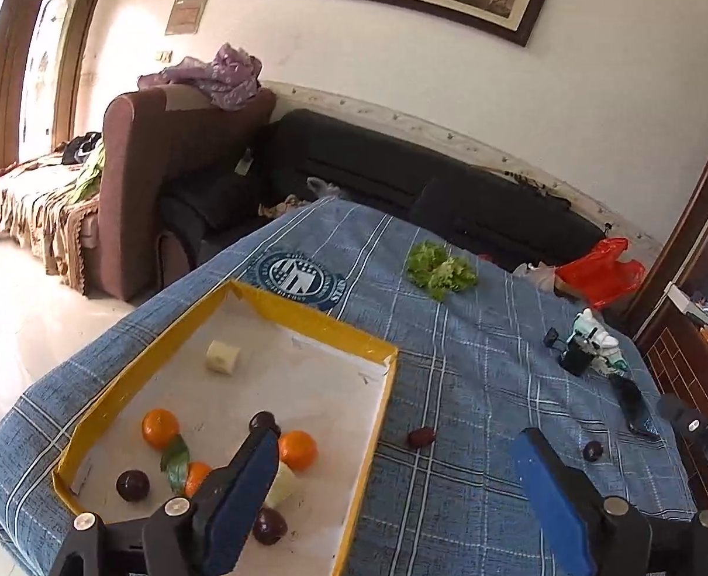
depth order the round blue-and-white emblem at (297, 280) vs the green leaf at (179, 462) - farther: The round blue-and-white emblem.
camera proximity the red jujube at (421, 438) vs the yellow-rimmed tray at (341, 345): The red jujube.
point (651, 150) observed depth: 131.4 centimetres.
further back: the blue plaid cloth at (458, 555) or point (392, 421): Point (392, 421).
